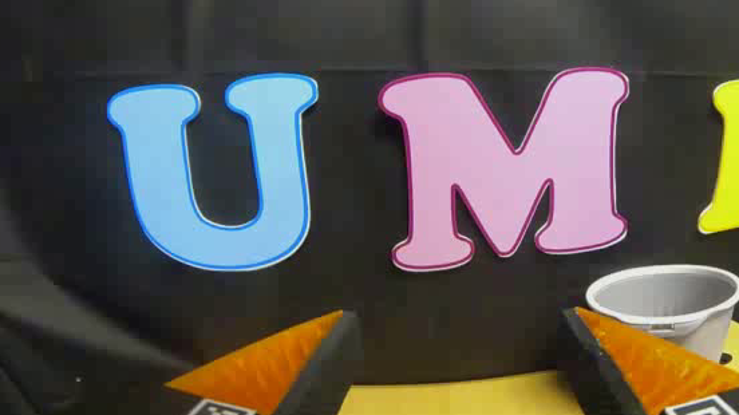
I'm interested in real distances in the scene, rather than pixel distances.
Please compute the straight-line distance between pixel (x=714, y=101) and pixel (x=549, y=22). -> Roughly 32.0cm.
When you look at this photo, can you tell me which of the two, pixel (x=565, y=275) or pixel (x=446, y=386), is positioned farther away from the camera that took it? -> Pixel (x=446, y=386).
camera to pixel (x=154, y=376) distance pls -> Roughly 71.7cm.
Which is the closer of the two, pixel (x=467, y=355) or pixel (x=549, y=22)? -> Pixel (x=549, y=22).
